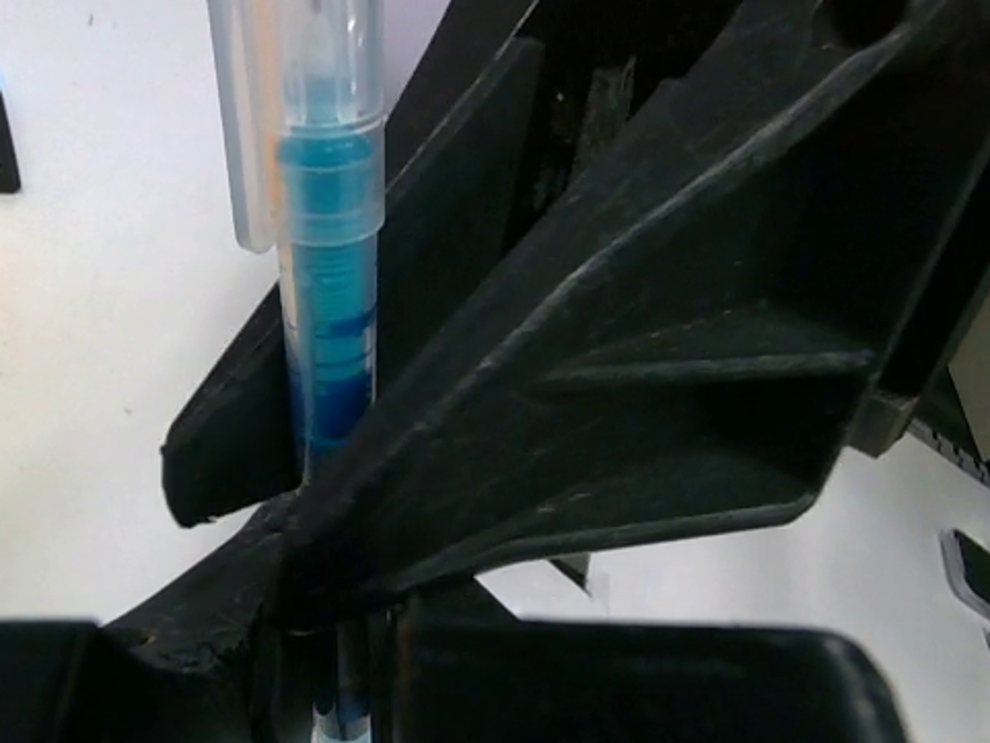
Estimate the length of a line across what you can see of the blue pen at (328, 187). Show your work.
True span ≈ 1.6 cm
Edge pixels: (231, 193), (383, 184)
Span in the image = √((383 - 231)² + (193 - 184)²) = 152 px
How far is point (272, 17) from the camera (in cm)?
7.3
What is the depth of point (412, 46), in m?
0.680
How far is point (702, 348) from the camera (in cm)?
9.4
